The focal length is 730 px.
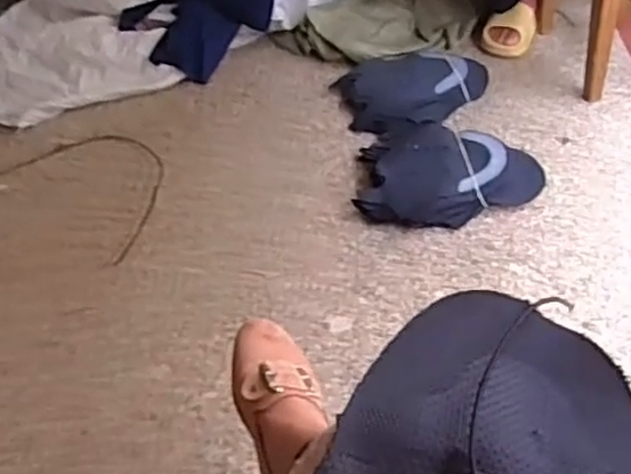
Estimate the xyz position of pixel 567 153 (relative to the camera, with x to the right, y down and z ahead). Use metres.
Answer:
(0.460, -0.153, 1.268)

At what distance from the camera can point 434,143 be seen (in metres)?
1.242

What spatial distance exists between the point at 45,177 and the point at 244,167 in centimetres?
34.0

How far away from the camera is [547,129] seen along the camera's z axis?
1.325 m

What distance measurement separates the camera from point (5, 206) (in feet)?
4.474

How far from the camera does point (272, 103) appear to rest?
149.5 centimetres

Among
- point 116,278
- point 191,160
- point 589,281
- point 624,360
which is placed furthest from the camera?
point 191,160

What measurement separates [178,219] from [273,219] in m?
0.156

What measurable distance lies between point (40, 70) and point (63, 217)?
0.378m

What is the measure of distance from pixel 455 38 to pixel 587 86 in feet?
1.115

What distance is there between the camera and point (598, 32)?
4.157 feet

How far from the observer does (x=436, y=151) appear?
48.34 inches

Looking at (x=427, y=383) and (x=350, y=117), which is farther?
(x=350, y=117)

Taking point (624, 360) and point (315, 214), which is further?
point (315, 214)

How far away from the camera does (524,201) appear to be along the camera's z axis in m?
1.195

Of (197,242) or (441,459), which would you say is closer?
(441,459)

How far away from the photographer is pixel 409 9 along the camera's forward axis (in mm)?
1633

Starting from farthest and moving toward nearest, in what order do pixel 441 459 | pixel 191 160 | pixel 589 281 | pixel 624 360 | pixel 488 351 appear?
pixel 191 160
pixel 589 281
pixel 624 360
pixel 488 351
pixel 441 459

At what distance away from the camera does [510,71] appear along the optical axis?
1470 millimetres

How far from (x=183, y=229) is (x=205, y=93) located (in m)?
0.388

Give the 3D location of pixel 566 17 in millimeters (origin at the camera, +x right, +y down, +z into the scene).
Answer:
(567, -500, 1566)

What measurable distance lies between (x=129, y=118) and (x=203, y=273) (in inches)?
17.64

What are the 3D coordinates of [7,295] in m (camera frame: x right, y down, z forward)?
(-0.438, 0.084, 1.205)
